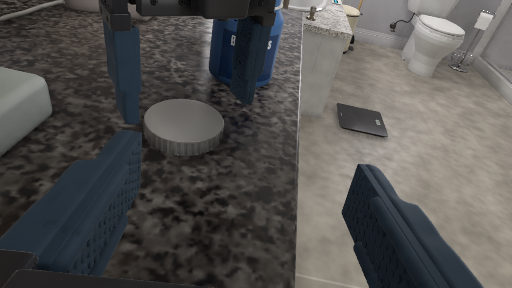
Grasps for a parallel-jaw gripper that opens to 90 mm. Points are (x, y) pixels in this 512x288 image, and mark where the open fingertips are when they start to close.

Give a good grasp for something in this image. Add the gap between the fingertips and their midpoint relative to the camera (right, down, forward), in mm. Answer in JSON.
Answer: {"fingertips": [[132, 126], [233, 132]], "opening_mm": 90, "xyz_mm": [-65, -13, 307]}

